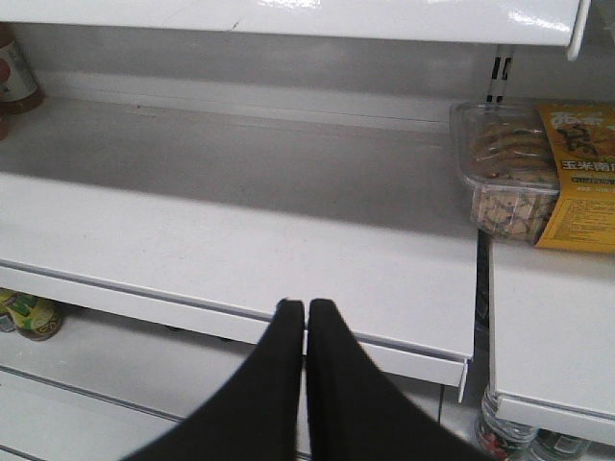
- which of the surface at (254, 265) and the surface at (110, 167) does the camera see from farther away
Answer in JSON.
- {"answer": "surface at (110, 167)"}
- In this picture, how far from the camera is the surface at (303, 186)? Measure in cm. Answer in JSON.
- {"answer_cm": 58.1}
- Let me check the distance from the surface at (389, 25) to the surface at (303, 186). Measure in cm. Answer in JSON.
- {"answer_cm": 36.5}
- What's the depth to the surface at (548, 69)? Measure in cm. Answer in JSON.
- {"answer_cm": 55.1}
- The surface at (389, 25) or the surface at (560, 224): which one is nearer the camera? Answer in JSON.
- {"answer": "surface at (389, 25)"}
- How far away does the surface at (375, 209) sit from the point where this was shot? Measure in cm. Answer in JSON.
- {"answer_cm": 53.7}
